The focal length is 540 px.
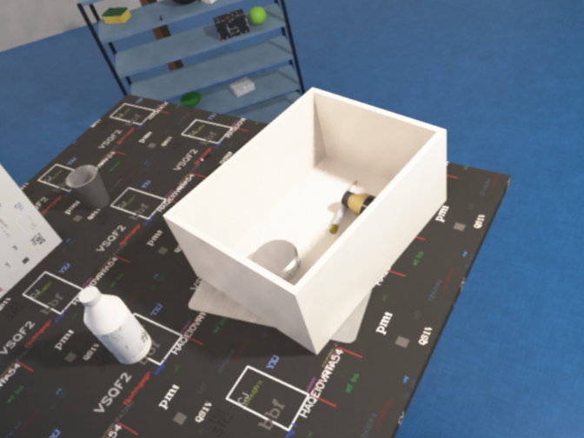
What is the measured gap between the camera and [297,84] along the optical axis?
7.852 feet

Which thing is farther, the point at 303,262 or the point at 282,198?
the point at 282,198

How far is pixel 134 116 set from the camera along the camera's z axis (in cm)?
147.3

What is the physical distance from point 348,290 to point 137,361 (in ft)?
1.261

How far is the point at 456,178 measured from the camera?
42.07 inches

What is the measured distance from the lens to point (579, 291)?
160.2 centimetres

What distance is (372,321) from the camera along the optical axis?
2.914 ft

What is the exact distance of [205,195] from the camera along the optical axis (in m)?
0.961

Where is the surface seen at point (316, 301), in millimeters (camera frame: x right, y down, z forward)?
(37, 123, 802)

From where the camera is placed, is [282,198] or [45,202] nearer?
[282,198]

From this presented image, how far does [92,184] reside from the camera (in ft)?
3.891

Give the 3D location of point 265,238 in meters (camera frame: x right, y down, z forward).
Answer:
(-0.052, 0.038, 1.064)

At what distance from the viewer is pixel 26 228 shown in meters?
1.113

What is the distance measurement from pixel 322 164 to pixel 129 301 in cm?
48.6

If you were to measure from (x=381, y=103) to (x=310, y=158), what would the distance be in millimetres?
1394

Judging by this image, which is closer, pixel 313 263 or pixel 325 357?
pixel 325 357

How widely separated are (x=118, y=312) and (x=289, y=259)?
299 mm
